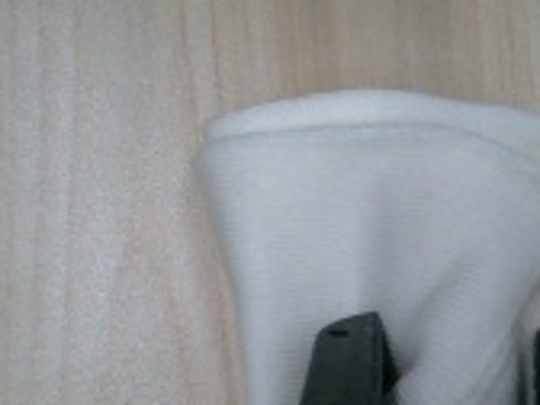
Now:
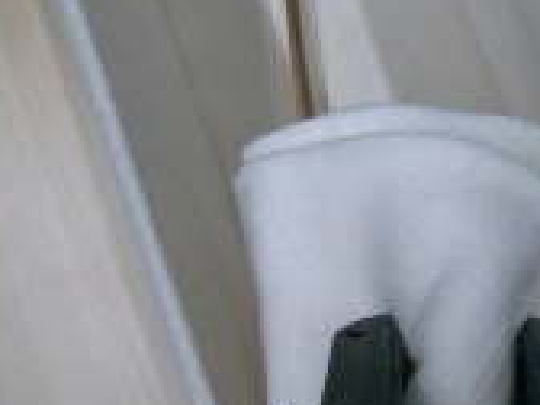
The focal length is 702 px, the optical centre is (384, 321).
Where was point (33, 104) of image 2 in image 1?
out of view
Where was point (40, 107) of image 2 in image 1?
out of view
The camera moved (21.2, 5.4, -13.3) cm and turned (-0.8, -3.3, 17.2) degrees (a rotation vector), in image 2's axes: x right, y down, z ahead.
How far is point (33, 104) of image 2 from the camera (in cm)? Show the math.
Same point in image 1: out of view, so can't triangulate
Depth ~ 25.0 cm
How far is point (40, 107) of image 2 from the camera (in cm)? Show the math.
Same point in image 1: out of view, so can't triangulate
Depth ~ 24.9 cm
